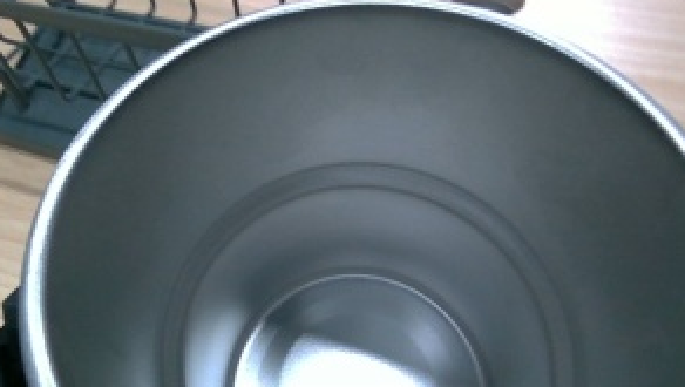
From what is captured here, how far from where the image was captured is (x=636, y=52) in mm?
318

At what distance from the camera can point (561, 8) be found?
1.144 feet

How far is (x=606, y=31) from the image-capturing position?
1.089 ft

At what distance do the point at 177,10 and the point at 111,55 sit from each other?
0.337 ft

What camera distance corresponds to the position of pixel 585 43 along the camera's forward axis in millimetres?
325

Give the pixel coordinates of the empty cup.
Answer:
(376, 270)

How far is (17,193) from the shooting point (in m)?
0.262

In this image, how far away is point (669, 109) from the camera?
0.288m

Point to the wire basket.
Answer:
(48, 24)

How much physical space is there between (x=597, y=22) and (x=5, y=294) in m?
0.373

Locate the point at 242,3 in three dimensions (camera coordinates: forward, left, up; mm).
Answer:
(364, 72, 137)

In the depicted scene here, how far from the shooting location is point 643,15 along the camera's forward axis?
0.341 m

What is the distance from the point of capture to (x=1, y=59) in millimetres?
253

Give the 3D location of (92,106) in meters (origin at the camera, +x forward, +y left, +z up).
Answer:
(0.269, 0.136, 0.047)
